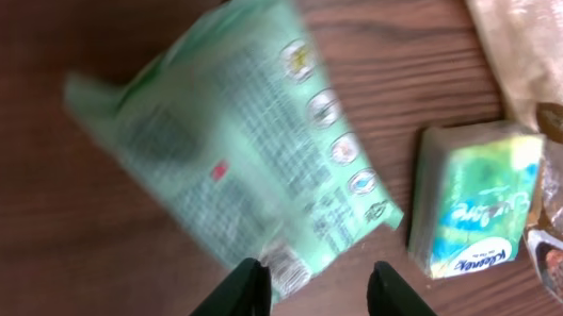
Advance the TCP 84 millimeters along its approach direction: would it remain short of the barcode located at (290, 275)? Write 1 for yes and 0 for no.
0
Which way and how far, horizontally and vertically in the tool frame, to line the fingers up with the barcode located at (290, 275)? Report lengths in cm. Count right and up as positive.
[-1.0, -4.4]
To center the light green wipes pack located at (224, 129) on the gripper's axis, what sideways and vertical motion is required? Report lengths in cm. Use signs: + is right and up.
[-2.9, 2.9]
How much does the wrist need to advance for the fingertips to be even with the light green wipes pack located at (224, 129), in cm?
3.6
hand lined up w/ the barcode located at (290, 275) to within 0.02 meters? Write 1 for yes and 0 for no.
0
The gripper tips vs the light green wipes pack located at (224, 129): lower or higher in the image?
lower
